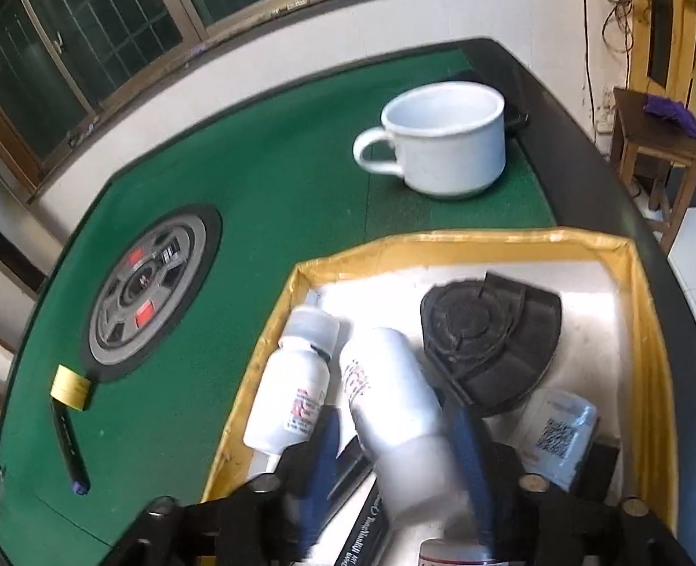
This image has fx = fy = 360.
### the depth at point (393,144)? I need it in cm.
23.3 cm

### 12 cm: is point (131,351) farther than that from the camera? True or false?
true

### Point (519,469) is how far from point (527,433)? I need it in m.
0.044 m

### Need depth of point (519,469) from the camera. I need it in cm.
7.3 cm

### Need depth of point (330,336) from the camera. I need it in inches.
7.3 in

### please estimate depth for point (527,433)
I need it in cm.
11.0 cm

